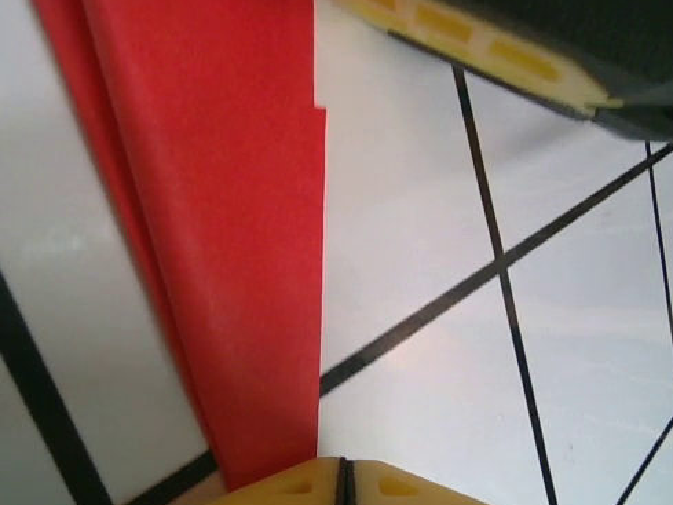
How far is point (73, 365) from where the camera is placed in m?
0.070

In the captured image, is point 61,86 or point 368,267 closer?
point 61,86

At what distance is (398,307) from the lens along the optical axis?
0.109 m

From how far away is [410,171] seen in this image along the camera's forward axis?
112mm

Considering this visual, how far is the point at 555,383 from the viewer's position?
0.486 ft

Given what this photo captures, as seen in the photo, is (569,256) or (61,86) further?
(569,256)

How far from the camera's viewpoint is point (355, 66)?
103mm

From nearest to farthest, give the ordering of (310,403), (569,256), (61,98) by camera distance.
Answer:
(61,98) < (310,403) < (569,256)

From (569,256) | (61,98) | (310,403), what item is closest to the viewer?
(61,98)

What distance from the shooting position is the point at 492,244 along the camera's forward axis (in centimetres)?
13.0

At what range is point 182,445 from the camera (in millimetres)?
79

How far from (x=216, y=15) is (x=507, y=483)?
121 mm

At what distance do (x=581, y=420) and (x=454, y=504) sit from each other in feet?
0.342

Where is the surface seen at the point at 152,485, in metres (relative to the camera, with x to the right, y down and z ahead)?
(-0.026, 0.033, 0.076)

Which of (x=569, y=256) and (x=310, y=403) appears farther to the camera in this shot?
(x=569, y=256)

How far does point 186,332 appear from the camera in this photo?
7.9 centimetres

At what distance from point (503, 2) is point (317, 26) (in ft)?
0.160

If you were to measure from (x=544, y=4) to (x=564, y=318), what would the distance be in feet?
0.378

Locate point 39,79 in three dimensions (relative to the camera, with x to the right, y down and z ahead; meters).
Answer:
(-0.037, -0.021, 0.069)

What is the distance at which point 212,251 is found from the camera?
81mm

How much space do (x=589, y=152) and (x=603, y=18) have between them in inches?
4.73

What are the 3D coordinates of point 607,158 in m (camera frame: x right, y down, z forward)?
(0.085, -0.029, 0.171)
